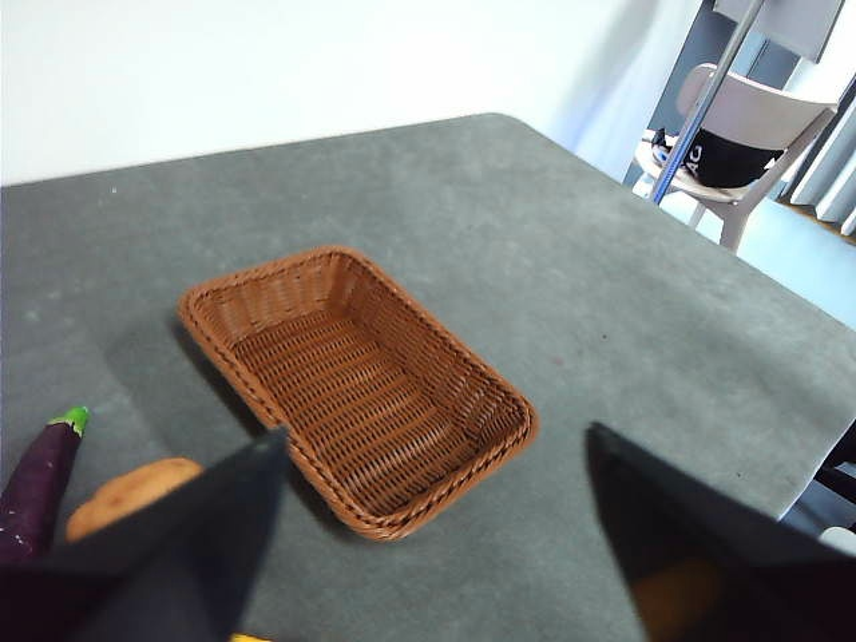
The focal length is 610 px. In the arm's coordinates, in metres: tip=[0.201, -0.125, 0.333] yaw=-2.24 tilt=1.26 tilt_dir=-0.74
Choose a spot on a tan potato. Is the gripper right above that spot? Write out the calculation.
Tan potato: at (131, 491)
Where the gripper would land: below the picture
Offset right in the picture ≈ -0.148 m
Offset up in the picture ≈ 0.153 m
Picture right, in the arm's axes = (cos(yaw), sin(yaw)) = (cos(-2.24), sin(-2.24)) = (-0.620, -0.784)
Picture up, in the arm's axes = (-sin(yaw), cos(yaw)) = (0.784, -0.620)
Move = offset right × picture right + offset up × picture up = -0.148 × (-0.620, -0.784) + 0.153 × (0.784, -0.620) = (0.212, 0.021) m
New position = tip + move = (0.201, -0.125) + (0.212, 0.021) = (0.413, -0.104) m
Length of the move = √(0.212² + 0.021²) = 0.213 m
Lined up (within 0.02 m)? 0.213 ≥ 0.02, so no
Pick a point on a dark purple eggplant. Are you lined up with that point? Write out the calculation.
Dark purple eggplant: at (36, 483)
Where the gripper would land: below the picture
Offset right in the picture ≈ -0.214 m
Offset up in the picture ≈ 0.162 m
Picture right, in the arm's axes = (cos(yaw), sin(yaw)) = (cos(-2.24), sin(-2.24)) = (-0.620, -0.784)
Picture up, in the arm's axes = (-sin(yaw), cos(yaw)) = (0.784, -0.620)
Move = offset right × picture right + offset up × picture up = -0.214 × (-0.620, -0.784) + 0.162 × (0.784, -0.620) = (0.260, 0.067) m
New position = tip + move = (0.201, -0.125) + (0.260, 0.067) = (0.461, -0.058) m
Length of the move = √(0.260² + 0.067²) = 0.268 m
Lined up (within 0.02 m)? 0.268 ≥ 0.02, so no
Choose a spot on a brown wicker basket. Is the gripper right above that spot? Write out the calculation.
Brown wicker basket: at (359, 383)
Where the gripper would land: below the picture
Offset right in the picture ≈ -0.012 m
Offset up in the picture ≈ 0.323 m
Picture right, in the arm's axes = (cos(yaw), sin(yaw)) = (cos(-2.24), sin(-2.24)) = (-0.620, -0.784)
Picture up, in the arm's axes = (-sin(yaw), cos(yaw)) = (0.784, -0.620)
Move = offset right × picture right + offset up × picture up = -0.012 × (-0.620, -0.784) + 0.323 × (0.784, -0.620) = (0.261, -0.191) m
New position = tip + move = (0.201, -0.125) + (0.261, -0.191) = (0.462, -0.316) m
Length of the move = √(0.261² + (-0.191)²) = 0.323 m
Lined up (within 0.02 m)? 0.323 ≥ 0.02, so no
